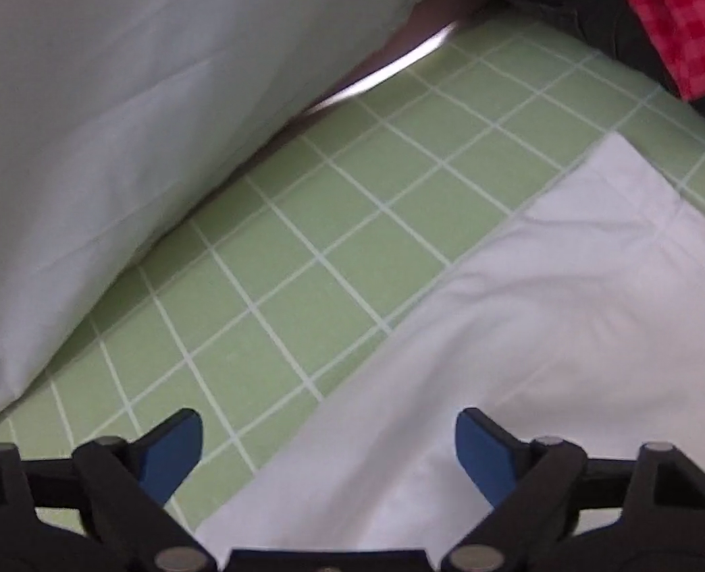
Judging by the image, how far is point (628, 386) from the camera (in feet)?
0.54

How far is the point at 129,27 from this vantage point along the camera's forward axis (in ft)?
0.51

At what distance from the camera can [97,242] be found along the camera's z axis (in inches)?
8.46

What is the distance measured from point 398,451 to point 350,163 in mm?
146

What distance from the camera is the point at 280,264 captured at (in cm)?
23.1

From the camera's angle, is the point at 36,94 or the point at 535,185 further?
the point at 535,185

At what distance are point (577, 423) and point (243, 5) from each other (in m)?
0.21

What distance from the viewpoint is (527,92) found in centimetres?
24.9

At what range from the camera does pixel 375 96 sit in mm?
274

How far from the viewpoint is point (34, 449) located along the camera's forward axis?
0.21 meters

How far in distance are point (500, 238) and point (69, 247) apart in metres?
0.19

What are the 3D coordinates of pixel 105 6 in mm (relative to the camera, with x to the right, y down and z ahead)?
(-87, -101, 144)

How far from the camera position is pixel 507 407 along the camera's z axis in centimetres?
17.2

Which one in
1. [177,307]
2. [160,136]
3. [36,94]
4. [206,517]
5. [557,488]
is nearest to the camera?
[557,488]

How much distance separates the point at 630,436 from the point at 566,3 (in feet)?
0.71

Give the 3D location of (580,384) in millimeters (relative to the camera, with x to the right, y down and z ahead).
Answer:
(84, 36, 169)

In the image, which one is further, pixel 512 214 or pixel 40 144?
pixel 512 214

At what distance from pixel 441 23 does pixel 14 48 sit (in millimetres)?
239

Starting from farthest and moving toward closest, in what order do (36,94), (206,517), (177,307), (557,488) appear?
(177,307), (206,517), (36,94), (557,488)

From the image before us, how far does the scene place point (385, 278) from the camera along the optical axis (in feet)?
0.70

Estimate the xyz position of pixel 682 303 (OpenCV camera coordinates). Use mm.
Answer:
(133, 7, 172)

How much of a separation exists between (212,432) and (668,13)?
267mm

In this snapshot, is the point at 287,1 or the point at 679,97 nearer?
the point at 287,1
